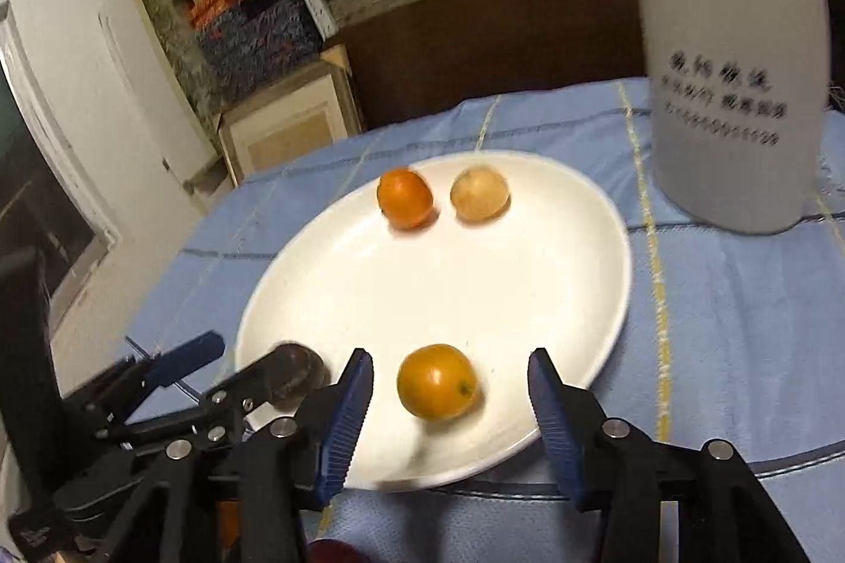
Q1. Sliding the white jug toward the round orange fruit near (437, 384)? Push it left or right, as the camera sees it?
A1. Left

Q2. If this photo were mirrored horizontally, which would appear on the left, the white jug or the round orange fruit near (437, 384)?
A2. The white jug

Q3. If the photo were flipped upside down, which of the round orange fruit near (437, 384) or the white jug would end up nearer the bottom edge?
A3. The white jug

